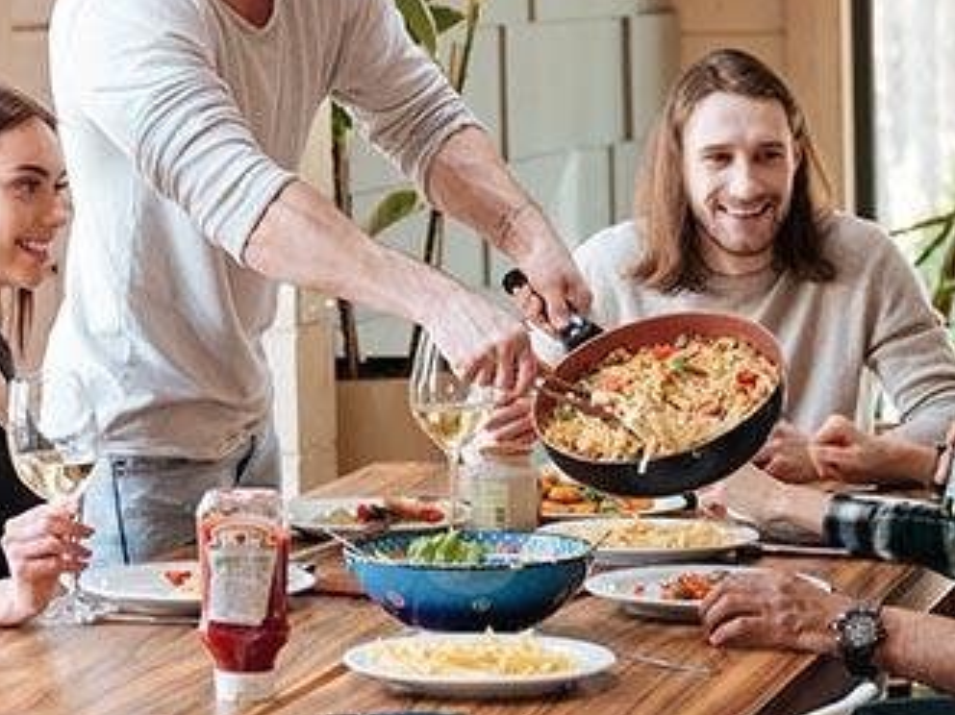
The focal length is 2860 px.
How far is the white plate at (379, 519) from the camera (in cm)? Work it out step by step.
Opposite edges: (289, 518), (447, 513)
Physical size ≈ 17.6 cm
Apparent size = √((447 - 289)² + (518 - 513)²) = 158 px
Depth = focal length × physical size / apparent size = 2860 × 17.6 / 158 = 318.6 cm
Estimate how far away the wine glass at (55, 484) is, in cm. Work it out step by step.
Opposite edges: (33, 374), (87, 622)
Physical size ≈ 22.6 cm
Apparent size = √((87 - 33)² + (622 - 374)²) = 254 px
Depth = focal length × physical size / apparent size = 2860 × 22.6 / 254 = 254.5 cm
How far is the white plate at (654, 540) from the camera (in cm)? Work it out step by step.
Opposite edges: (550, 530), (754, 530)
Physical size ≈ 22.2 cm
Apparent size = 754 - 550 = 204 px
Depth = focal length × physical size / apparent size = 2860 × 22.2 / 204 = 311.2 cm
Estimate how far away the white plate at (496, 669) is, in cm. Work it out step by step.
Opposite edges: (346, 667), (615, 663)
Physical size ≈ 23.1 cm
Apparent size = √((615 - 346)² + (667 - 663)²) = 269 px
Depth = focal length × physical size / apparent size = 2860 × 23.1 / 269 = 245.6 cm
